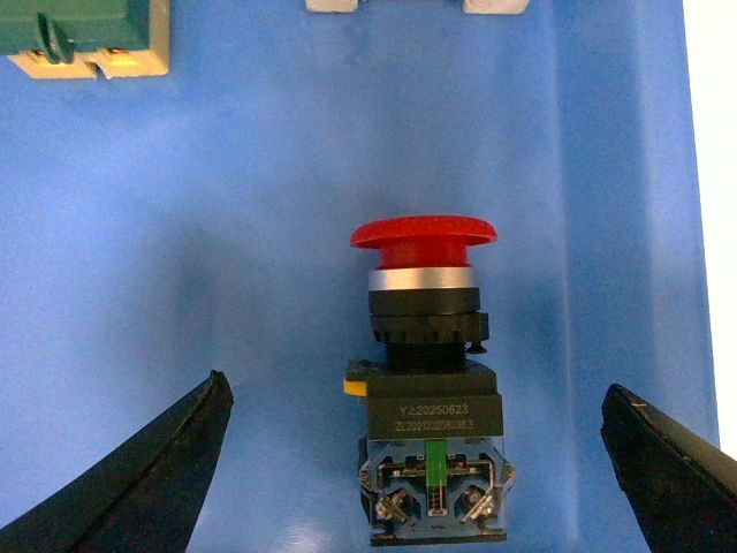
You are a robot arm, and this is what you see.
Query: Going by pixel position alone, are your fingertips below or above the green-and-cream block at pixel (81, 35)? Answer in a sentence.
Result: In the image, the fingertips are below the green-and-cream block at pixel (81, 35).
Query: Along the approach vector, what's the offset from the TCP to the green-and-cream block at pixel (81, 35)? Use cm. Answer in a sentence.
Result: The approach depth from the fingertips to the green-and-cream block at pixel (81, 35) is about 6.3 cm.
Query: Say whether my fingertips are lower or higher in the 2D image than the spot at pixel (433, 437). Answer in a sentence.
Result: The fingertips are higher in the 2D image.
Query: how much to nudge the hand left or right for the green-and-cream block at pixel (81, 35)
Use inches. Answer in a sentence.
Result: The side offset from the fingertips to the green-and-cream block at pixel (81, 35) works out to 3.4 in to the left.
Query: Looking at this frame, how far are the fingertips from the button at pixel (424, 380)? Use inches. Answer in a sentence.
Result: The distance separating the button at pixel (424, 380) from the fingertips is 0.3 in.
